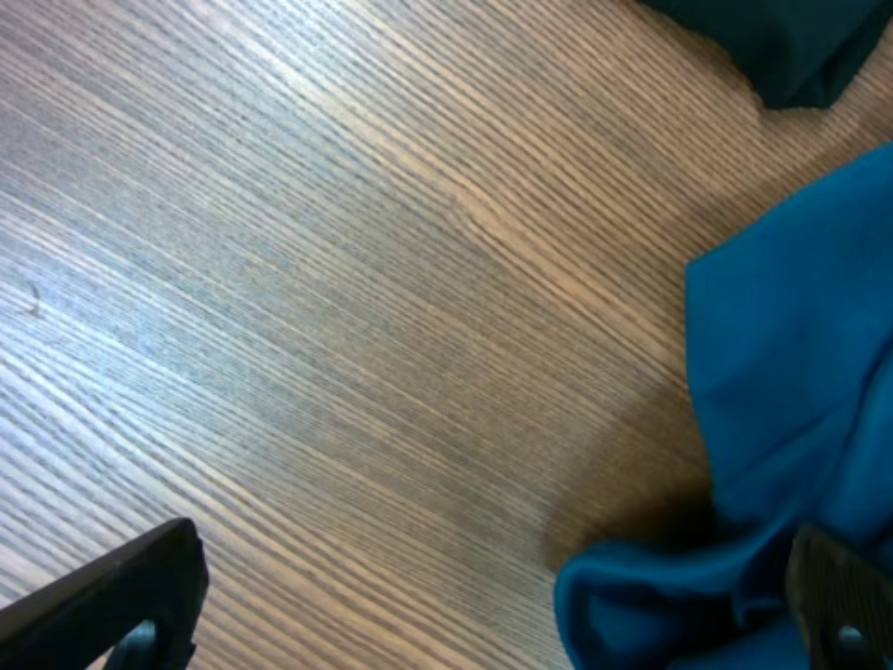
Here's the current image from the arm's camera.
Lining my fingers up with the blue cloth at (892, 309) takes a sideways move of 0.122 metres right.
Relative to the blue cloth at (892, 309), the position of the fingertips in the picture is lower.
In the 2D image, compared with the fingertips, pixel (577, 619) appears lower.
